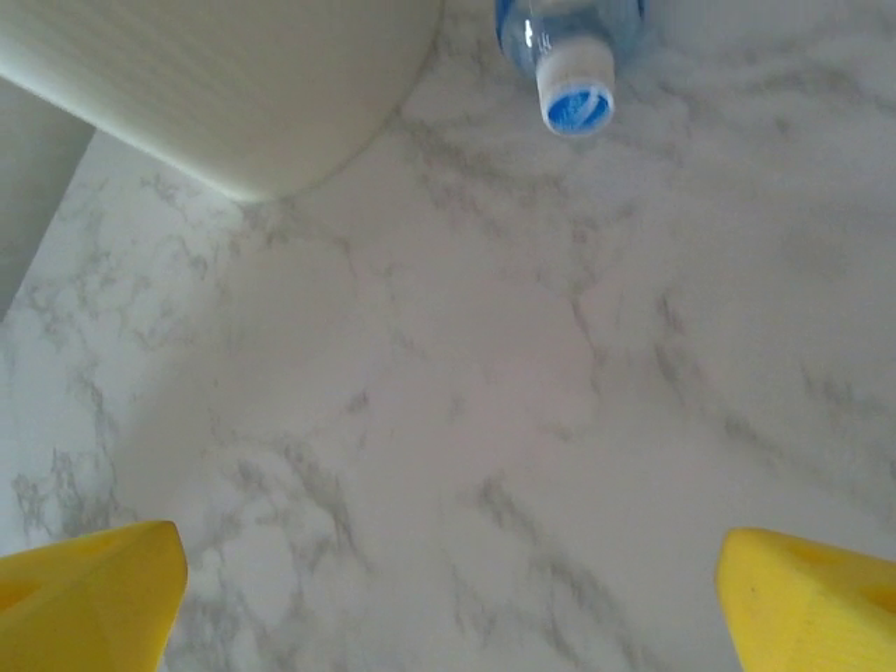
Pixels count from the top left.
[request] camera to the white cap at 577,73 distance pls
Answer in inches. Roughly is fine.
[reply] The camera sees the white cap at 577,73 at a depth of 8in.
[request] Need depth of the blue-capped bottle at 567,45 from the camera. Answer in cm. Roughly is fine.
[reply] The camera is separated from the blue-capped bottle at 567,45 by 22cm.
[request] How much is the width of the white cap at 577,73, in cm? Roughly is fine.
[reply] In reality, the white cap at 577,73 is 3cm wide.
